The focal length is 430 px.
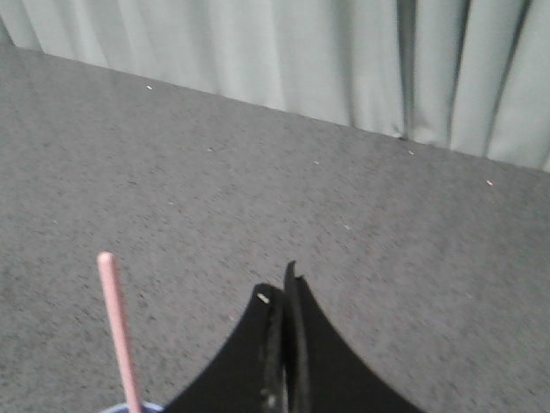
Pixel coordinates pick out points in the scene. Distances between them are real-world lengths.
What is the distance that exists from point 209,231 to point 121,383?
0.192 meters

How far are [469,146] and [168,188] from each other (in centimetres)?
41.4

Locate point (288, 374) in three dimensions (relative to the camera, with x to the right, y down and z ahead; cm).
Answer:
(0.3, 3.7, 9.7)

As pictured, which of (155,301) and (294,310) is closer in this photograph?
(294,310)

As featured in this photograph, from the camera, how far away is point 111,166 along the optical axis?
2.070 feet

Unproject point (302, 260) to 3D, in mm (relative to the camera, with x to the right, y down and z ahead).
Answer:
(31, 60, 484)

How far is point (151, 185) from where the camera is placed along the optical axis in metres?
0.596

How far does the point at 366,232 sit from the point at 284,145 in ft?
0.662

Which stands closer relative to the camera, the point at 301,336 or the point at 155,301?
the point at 301,336

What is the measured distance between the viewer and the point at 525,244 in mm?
480

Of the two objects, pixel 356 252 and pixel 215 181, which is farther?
pixel 215 181

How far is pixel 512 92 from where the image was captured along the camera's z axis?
20.40 inches

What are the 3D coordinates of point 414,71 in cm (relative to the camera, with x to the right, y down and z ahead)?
(17.9, -17.4, 55.4)

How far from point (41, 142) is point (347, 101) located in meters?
0.486

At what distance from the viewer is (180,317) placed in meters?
0.443

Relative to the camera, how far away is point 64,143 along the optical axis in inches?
26.86

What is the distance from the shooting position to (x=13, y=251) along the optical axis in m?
0.524

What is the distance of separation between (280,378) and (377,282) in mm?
385

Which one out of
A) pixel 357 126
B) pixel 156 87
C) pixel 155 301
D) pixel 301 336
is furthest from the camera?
pixel 156 87

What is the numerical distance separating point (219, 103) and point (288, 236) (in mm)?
333

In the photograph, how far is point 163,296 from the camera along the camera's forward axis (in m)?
0.463

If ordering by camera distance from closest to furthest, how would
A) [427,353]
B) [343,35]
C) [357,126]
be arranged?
[427,353] < [343,35] < [357,126]

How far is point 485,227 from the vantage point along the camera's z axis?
502mm
